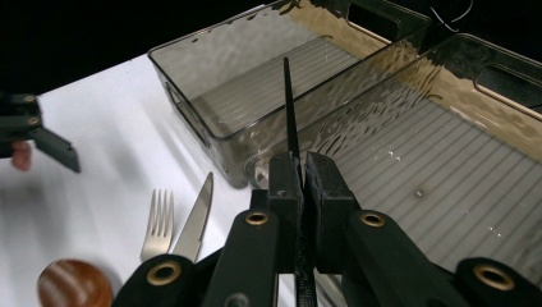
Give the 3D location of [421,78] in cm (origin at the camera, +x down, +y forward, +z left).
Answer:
(-7.5, 27.8, -15.2)

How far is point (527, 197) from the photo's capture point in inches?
9.34

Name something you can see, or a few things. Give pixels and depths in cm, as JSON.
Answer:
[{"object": "wooden spoon", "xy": [72, 283], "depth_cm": 20.4}]

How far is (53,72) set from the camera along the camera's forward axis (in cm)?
46.5

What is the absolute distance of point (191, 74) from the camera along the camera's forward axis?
331 millimetres

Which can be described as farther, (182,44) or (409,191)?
(182,44)

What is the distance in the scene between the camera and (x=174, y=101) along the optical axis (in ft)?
0.972

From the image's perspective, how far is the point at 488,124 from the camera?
0.928 ft

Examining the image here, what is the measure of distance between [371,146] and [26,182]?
365 millimetres

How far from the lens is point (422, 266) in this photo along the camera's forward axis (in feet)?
0.173

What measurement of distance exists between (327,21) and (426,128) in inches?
8.40

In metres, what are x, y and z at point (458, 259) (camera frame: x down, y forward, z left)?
(0.081, 0.211, -0.144)

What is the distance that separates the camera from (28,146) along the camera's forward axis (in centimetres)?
22.1

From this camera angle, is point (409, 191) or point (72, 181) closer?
point (409, 191)

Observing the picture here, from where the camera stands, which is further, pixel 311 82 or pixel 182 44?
pixel 311 82

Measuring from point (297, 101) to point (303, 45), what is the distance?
0.216m

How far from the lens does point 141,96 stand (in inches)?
14.39

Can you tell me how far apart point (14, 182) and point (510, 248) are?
467 millimetres
